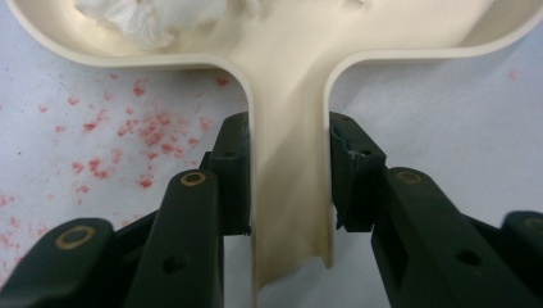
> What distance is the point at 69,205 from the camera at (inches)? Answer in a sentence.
Looking through the camera, the point at 69,205 is about 4.4 inches away.
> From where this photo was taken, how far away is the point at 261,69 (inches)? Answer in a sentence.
In this image, the depth of the point at 261,69 is roughly 3.8 inches.
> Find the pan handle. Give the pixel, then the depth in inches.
292,170, 3.7 inches
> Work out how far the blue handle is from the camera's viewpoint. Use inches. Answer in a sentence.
This photo doesn't show any blue handle.
